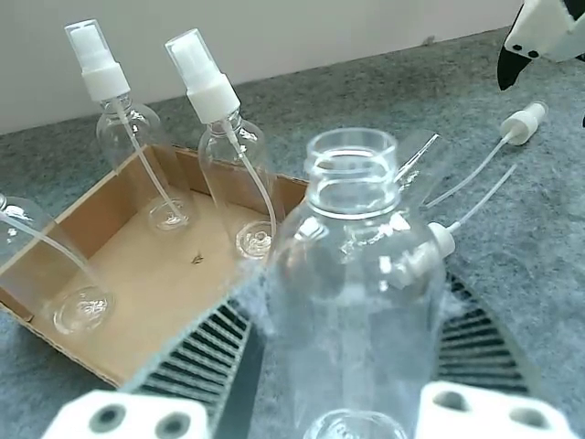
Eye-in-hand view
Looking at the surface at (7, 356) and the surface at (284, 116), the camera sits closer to the surface at (7, 356).
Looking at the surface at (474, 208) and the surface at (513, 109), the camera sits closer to the surface at (474, 208).
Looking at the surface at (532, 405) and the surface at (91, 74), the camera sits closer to the surface at (532, 405).
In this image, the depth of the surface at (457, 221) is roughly 28.5 centimetres.
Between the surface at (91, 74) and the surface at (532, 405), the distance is 24.9 centimetres.
